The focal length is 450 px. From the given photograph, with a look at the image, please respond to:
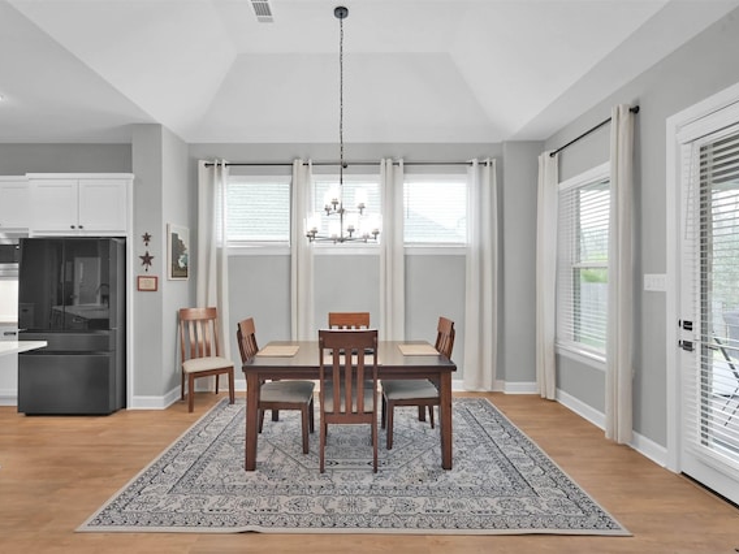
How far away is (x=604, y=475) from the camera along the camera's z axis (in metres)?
3.02

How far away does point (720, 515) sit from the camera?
8.30 ft

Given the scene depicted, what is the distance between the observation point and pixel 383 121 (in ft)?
16.6

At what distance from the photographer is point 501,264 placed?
5.27m

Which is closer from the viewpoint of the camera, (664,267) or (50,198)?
(664,267)

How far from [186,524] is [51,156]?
4500mm

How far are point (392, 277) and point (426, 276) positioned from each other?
423 millimetres

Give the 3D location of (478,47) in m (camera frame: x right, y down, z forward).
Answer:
(0.97, -2.07, 4.13)

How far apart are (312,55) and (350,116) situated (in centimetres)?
74

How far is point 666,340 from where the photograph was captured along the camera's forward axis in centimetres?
315

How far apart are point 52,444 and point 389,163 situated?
4.12 metres

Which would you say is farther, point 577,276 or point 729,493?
point 577,276

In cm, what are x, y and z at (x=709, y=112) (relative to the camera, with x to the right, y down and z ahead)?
(202, -98, 278)

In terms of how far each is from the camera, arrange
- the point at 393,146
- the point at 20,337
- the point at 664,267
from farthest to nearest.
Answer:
the point at 393,146 → the point at 20,337 → the point at 664,267

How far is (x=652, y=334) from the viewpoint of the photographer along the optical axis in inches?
131

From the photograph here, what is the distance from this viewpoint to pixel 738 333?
2.66 metres

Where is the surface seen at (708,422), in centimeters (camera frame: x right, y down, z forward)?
(204, 88, 283)

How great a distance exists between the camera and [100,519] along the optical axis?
2.36 m

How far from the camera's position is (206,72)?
169 inches

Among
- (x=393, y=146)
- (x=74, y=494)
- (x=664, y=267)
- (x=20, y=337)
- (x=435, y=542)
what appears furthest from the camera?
(x=393, y=146)

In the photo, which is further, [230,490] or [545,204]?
[545,204]

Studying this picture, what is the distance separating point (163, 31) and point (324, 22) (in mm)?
1372

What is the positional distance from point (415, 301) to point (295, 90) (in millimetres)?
2651
